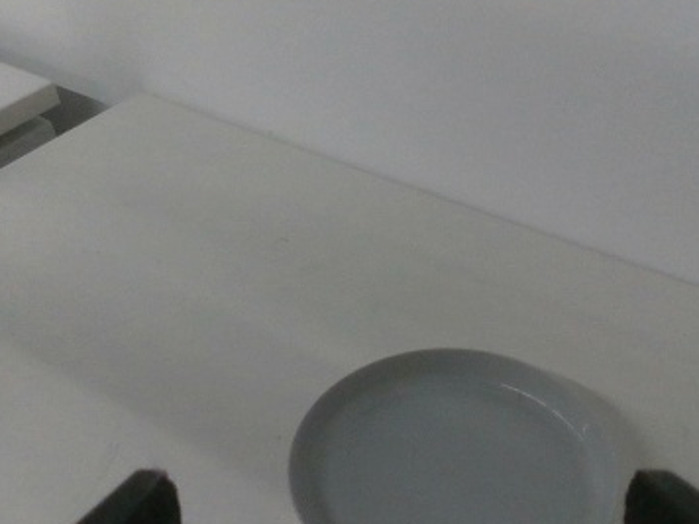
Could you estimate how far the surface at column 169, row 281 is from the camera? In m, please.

Somewhere near 0.660 m.

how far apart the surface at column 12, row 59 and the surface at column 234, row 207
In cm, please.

Close to 47.9 cm.

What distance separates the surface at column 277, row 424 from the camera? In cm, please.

54.9 cm or so.

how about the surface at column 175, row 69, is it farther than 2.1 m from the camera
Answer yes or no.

No

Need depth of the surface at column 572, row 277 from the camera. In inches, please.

Close to 25.2 in.

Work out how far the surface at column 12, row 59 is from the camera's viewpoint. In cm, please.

About 105.0 cm from the camera.

